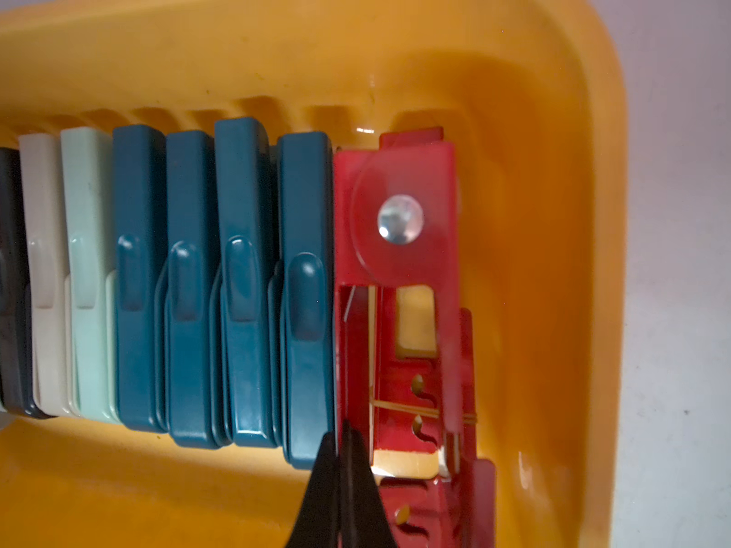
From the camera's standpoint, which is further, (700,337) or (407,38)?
(700,337)

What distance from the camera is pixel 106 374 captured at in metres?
0.149

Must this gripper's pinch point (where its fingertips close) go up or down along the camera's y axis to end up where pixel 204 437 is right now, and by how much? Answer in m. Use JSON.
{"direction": "down", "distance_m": 0.020}

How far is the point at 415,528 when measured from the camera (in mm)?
95

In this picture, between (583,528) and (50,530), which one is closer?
(583,528)

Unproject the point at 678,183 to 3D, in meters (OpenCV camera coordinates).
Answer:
(0.133, -0.036, 0.139)

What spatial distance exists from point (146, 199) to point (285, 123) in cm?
7.5

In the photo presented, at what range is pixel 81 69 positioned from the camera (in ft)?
0.403

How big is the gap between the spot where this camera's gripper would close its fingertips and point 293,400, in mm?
47

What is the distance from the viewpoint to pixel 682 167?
0.138 m

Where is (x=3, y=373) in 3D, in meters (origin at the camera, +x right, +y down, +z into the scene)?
(-0.204, 0.052, 0.161)

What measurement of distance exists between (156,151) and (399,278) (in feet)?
0.449

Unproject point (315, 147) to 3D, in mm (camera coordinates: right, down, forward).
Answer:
(-22, -50, 130)

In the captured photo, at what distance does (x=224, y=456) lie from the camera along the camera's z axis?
181 millimetres

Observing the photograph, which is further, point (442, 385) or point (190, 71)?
point (190, 71)

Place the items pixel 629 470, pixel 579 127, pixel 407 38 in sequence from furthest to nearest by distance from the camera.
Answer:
pixel 629 470, pixel 407 38, pixel 579 127

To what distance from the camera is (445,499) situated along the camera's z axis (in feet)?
0.309

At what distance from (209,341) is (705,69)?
239 mm

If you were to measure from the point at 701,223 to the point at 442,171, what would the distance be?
0.136m

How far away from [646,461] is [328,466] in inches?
6.21

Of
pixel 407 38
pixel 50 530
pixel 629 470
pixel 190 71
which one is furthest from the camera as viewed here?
pixel 50 530

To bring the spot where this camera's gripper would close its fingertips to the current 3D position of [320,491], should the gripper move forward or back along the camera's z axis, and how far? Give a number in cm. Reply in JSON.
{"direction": "back", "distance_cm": 2.5}

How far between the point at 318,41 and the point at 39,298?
0.185m

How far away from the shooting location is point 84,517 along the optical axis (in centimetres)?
17.8

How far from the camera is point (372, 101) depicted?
142 mm

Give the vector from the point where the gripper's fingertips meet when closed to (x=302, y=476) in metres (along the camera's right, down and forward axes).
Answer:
(-0.032, 0.058, 0.079)

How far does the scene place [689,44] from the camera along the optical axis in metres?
0.136
